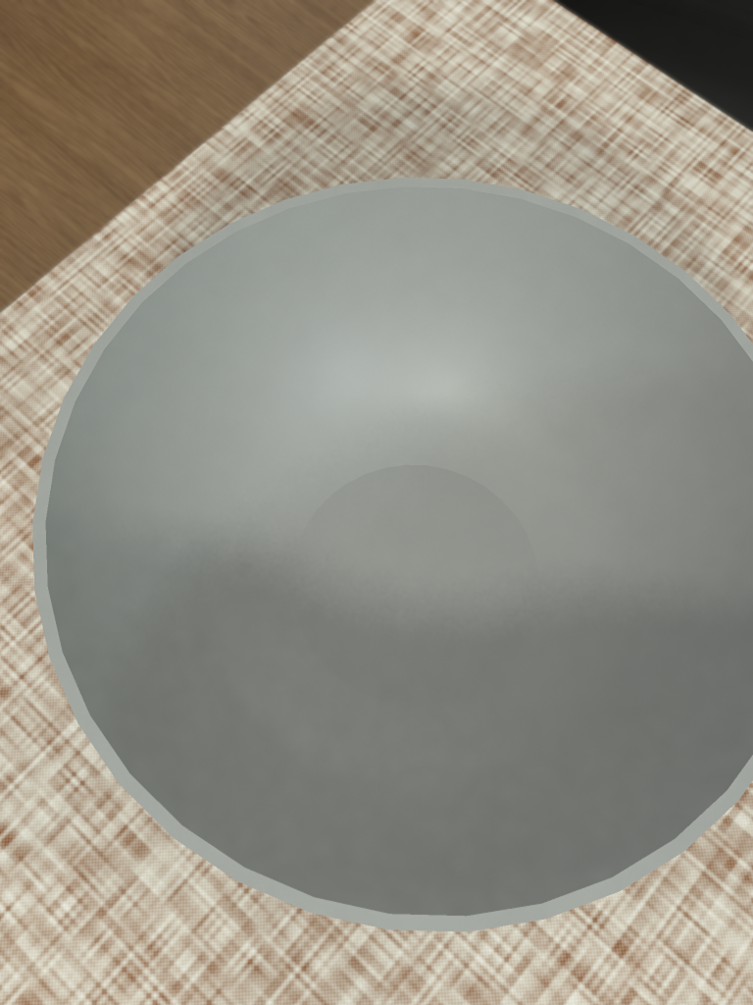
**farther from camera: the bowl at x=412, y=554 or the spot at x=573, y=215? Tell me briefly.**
Probably the bowl at x=412, y=554.

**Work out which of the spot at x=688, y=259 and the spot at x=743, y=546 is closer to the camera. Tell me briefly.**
Going with the spot at x=743, y=546.

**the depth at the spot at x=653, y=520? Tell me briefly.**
Close to 27.8cm.

